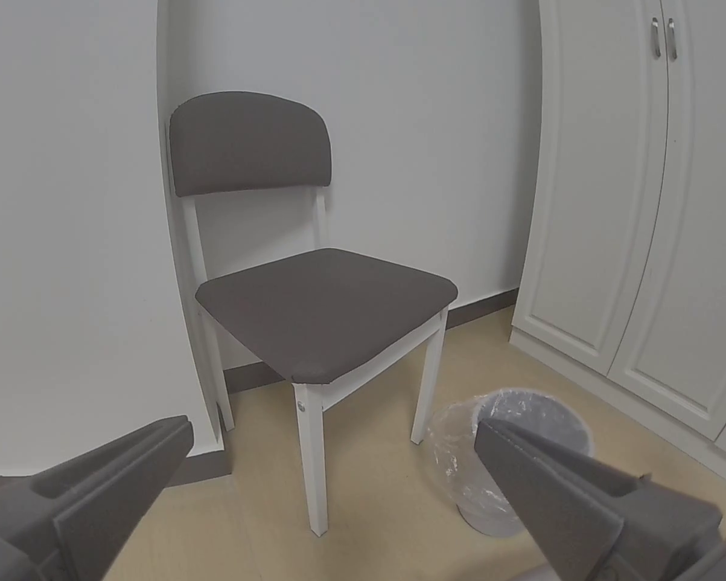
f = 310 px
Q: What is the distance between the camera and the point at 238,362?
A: approximately 852 millimetres
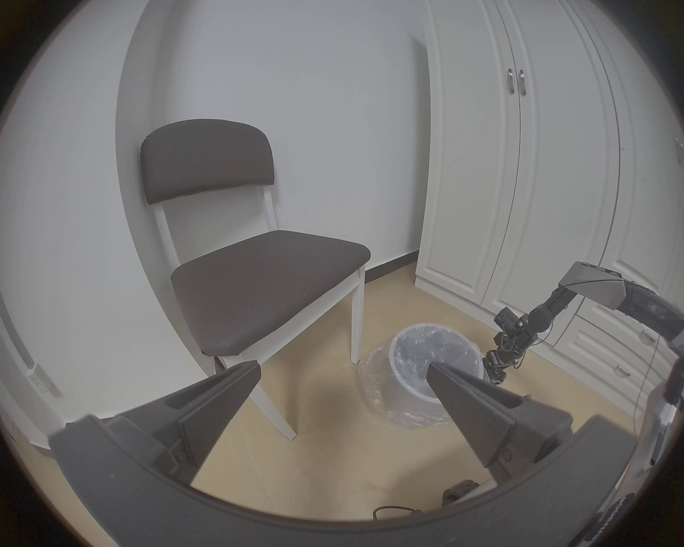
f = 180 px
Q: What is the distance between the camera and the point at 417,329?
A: approximately 460 millimetres
